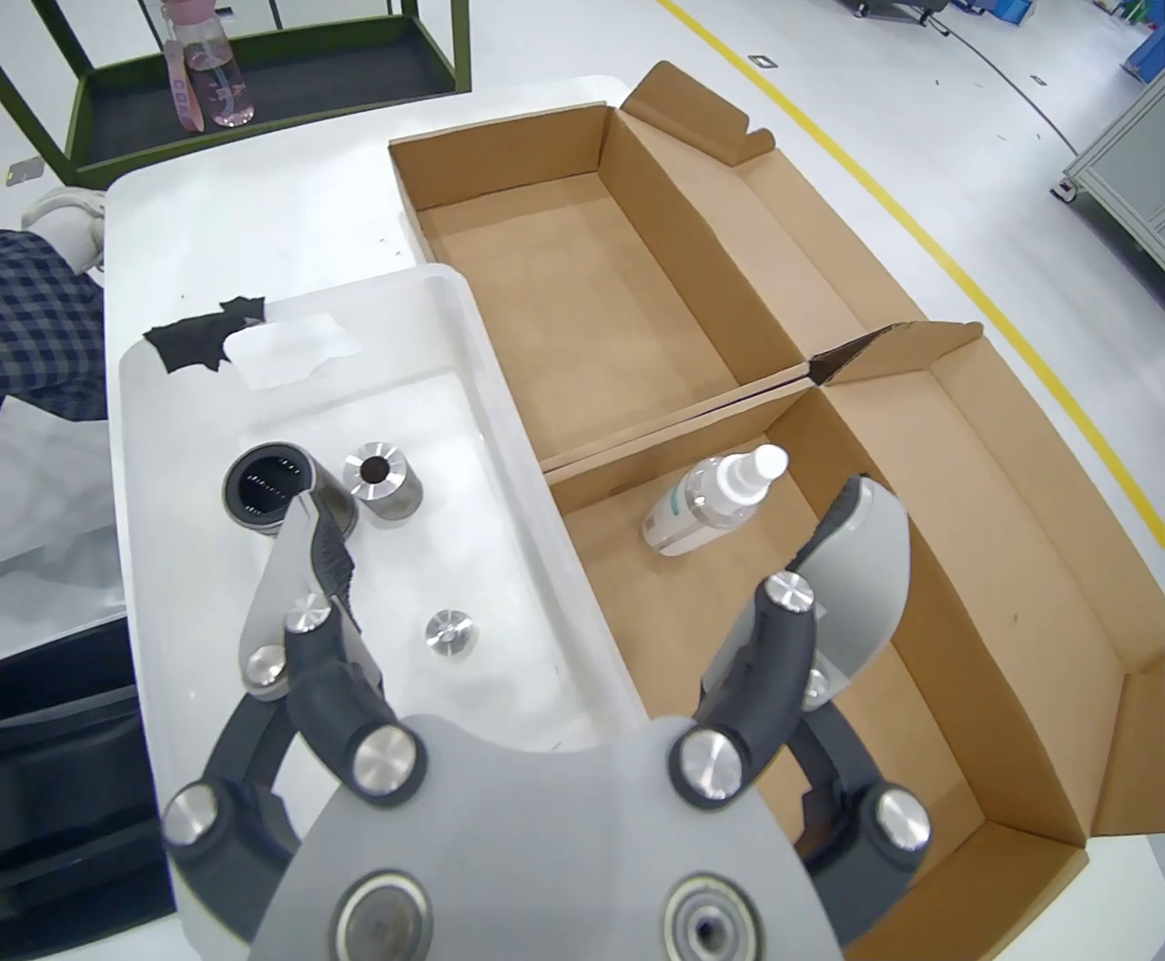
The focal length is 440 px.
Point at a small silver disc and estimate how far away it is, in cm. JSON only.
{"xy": [452, 630], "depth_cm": 23.5}
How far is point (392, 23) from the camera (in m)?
0.826
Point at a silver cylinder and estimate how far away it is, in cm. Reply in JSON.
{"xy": [383, 476], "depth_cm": 27.0}
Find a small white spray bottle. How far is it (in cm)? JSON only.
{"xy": [716, 504], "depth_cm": 21.5}
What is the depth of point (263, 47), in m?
0.759
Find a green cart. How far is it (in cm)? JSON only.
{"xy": [274, 55], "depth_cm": 77.4}
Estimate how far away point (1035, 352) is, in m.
1.403
